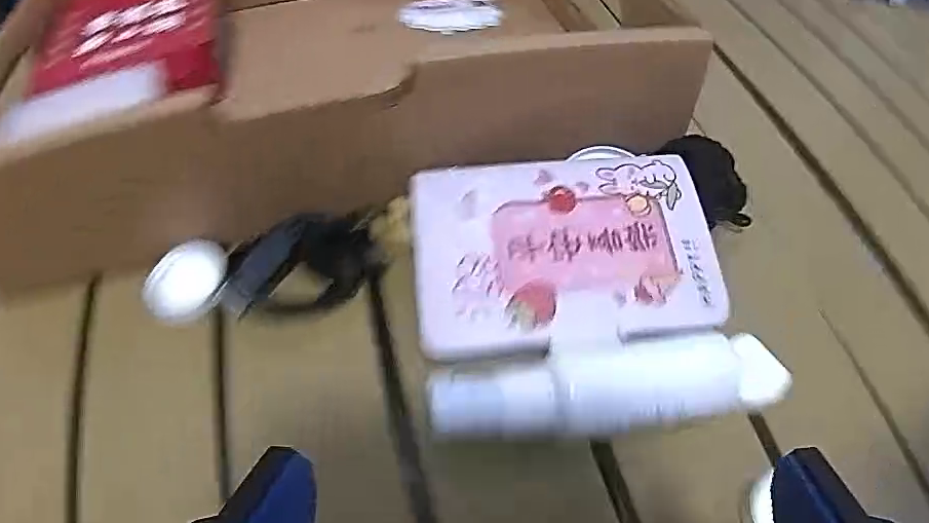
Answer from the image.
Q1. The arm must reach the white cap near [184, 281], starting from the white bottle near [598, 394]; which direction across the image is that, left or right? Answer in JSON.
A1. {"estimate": "left"}

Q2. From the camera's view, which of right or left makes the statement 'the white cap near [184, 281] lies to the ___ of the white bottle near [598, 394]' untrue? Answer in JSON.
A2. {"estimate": "right"}

